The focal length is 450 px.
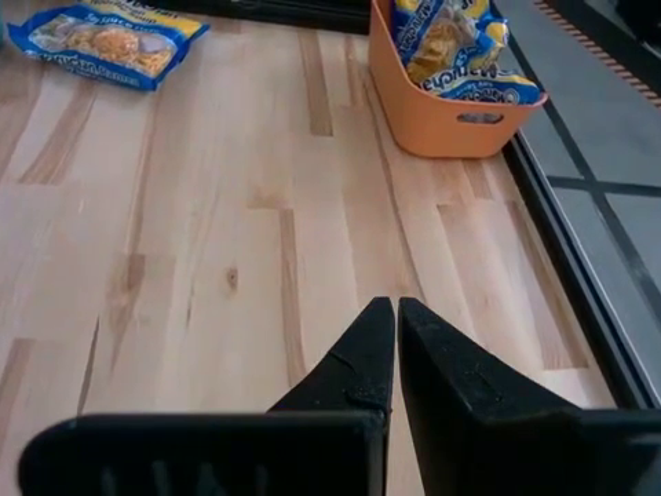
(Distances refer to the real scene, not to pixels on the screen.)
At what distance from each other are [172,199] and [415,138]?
223mm

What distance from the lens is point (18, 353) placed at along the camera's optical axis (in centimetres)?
27.7

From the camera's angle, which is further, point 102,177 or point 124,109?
point 124,109

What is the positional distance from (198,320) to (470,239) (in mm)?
233

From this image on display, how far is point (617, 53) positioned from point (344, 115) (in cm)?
305.8

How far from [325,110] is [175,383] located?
0.305 metres

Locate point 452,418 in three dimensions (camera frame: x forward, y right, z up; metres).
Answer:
(0.064, 0.018, -0.025)

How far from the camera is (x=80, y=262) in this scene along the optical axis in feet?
1.047

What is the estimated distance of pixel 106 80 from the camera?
0.438 meters

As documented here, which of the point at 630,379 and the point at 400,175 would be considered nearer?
the point at 630,379

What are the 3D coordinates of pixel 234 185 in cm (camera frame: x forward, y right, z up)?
(38.4, -7.9, 5.2)

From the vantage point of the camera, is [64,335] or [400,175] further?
[400,175]

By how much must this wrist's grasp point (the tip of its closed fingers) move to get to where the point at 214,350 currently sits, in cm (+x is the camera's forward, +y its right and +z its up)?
(18.8, -9.2, -4.7)

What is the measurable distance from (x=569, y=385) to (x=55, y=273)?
0.368m

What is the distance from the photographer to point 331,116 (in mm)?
462

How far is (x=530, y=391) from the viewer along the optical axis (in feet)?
0.203

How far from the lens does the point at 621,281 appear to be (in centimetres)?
152.3

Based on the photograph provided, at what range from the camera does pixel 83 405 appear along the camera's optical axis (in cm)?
26.5

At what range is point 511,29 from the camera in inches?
103.65

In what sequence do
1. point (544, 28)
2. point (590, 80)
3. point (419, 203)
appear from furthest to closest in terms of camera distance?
point (544, 28)
point (590, 80)
point (419, 203)

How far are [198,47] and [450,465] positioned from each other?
523 millimetres

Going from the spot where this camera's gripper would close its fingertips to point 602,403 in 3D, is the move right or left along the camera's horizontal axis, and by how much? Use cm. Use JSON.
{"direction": "right", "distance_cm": 18.0}

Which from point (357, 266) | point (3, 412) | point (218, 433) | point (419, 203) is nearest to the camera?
point (218, 433)

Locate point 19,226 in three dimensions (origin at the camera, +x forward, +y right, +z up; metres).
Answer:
(0.329, -0.218, 0.015)

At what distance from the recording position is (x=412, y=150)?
438 millimetres

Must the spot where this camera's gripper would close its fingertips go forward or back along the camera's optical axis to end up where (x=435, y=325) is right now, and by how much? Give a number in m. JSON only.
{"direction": "back", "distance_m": 0.021}

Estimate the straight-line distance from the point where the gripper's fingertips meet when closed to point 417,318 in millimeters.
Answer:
18
